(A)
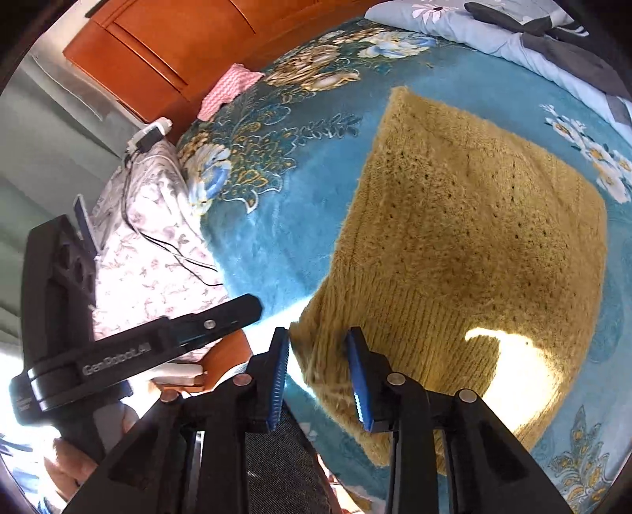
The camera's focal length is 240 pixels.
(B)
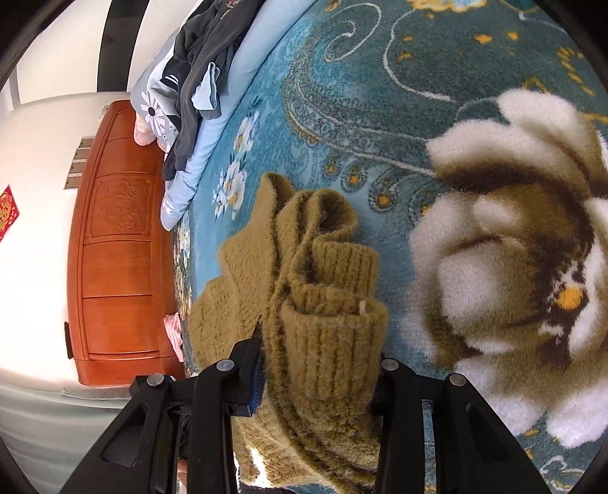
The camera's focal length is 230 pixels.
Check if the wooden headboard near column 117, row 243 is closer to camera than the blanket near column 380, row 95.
no
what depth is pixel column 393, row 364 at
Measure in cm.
7.8 centimeters
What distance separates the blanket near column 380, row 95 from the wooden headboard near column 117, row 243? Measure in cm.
119.1 centimeters
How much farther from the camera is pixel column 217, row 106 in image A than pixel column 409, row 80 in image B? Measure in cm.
40.0 centimeters
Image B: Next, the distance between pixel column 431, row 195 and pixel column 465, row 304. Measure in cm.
5.3 centimeters
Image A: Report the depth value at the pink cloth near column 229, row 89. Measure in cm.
49.0 centimeters
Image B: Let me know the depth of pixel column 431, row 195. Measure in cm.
9.5 centimeters
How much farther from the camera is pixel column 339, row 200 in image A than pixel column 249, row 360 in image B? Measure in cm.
16.7 centimeters
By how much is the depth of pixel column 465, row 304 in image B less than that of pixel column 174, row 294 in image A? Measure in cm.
45.7 centimeters
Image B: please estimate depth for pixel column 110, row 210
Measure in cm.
85.0 centimeters
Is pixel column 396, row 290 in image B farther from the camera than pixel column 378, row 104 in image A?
no
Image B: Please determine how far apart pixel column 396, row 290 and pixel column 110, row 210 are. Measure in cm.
128.1 centimeters
